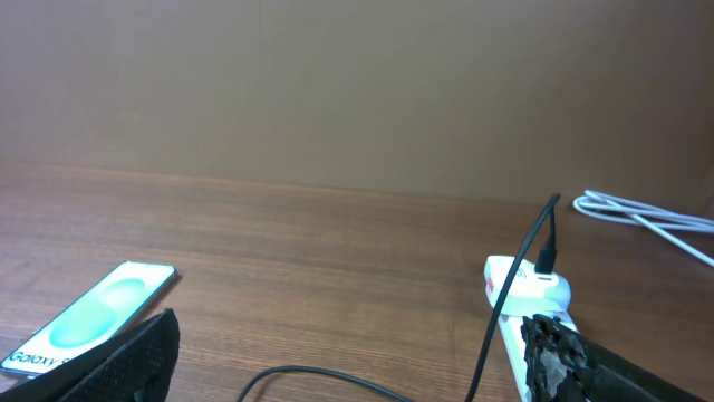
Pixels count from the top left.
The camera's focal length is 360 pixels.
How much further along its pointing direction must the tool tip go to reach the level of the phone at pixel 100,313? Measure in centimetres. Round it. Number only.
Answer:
19
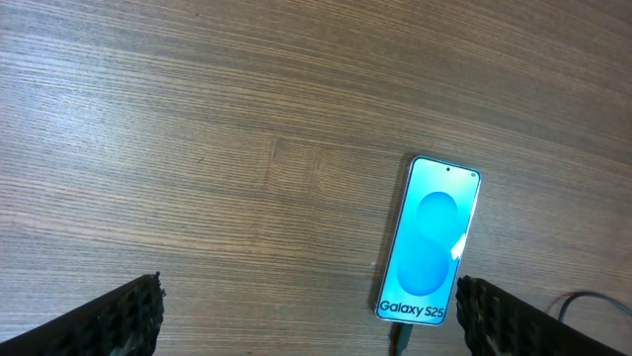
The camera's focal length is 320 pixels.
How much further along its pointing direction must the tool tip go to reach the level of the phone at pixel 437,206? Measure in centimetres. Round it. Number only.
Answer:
17
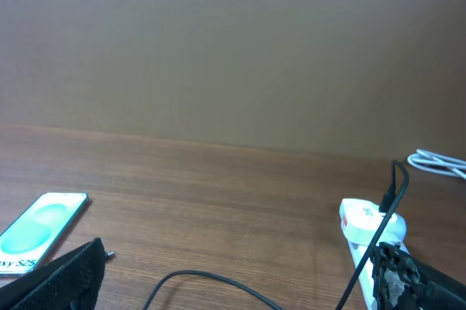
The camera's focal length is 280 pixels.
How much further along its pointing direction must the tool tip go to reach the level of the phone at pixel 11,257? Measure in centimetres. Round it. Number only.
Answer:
16
